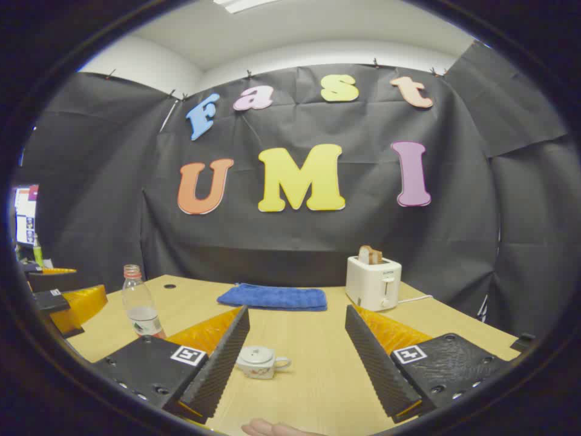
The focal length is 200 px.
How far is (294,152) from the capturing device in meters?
0.820

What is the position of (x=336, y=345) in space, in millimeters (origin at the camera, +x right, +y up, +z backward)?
(102, -332, -345)

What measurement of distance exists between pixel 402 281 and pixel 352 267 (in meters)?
0.298

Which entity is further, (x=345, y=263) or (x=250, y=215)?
(x=250, y=215)

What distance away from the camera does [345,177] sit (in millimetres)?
754

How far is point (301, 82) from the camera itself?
85.9cm

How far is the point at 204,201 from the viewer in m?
0.874

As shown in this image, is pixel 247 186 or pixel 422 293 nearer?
pixel 422 293

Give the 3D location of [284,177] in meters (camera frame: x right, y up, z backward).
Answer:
(-0.028, 0.197, -0.819)

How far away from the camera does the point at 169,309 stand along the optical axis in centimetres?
47.1

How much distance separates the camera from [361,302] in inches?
20.24

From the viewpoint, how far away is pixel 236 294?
620 mm

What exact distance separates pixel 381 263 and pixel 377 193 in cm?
31.6

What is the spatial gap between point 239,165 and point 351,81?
825 mm

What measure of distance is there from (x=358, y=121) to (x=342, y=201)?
460mm

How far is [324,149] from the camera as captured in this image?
78.7 centimetres

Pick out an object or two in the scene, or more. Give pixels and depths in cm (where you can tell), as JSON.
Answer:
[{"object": "bottle", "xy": [141, 303]}, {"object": "folded blue towel", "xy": [273, 298], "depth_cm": 59.7}, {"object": "table", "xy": [308, 369], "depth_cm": 26.0}, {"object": "white toaster", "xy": [373, 281], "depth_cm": 49.1}, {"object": "small white teapot", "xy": [260, 361], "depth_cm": 21.6}]
